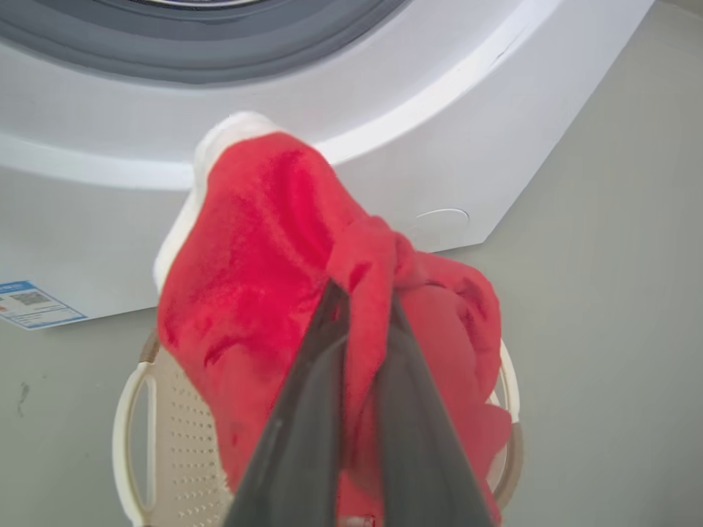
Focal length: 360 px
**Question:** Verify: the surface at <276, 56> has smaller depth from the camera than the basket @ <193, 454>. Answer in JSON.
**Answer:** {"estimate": true}

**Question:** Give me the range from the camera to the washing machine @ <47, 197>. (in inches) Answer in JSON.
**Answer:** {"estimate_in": 10.7}

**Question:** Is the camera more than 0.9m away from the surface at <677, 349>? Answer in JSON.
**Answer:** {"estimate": false}

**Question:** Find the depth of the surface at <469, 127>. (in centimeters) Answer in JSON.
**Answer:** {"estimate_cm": 30.3}

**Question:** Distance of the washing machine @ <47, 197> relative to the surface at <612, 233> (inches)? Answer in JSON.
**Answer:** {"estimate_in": 29.1}

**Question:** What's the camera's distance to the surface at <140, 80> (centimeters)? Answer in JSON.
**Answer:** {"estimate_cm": 23.3}

